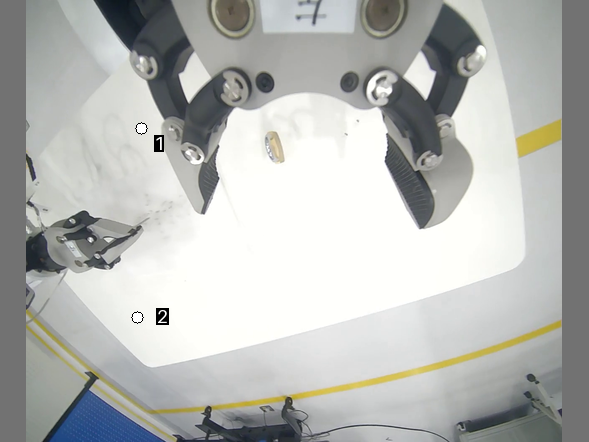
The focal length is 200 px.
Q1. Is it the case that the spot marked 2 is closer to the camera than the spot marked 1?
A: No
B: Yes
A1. A

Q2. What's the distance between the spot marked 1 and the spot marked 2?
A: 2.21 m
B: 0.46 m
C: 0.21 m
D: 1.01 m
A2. B

